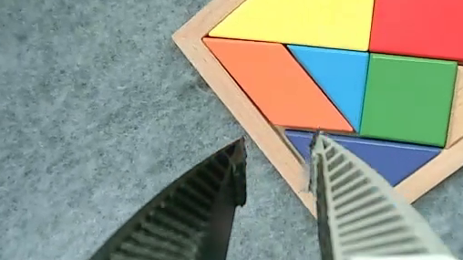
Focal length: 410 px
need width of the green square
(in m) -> 0.035 metres
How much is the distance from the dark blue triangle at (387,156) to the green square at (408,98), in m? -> 0.026 metres
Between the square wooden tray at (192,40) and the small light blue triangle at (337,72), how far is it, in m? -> 0.064 metres
